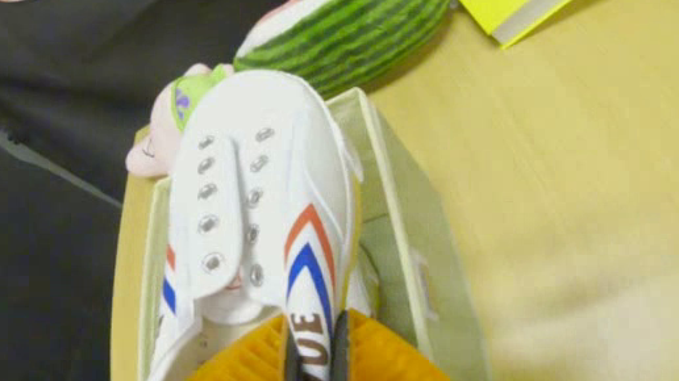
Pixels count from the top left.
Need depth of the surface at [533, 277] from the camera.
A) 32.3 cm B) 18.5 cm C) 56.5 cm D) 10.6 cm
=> A) 32.3 cm
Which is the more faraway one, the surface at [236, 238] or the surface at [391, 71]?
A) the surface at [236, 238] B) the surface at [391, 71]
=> B) the surface at [391, 71]
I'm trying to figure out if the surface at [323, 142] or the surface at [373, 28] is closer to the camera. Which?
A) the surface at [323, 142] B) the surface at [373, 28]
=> A) the surface at [323, 142]
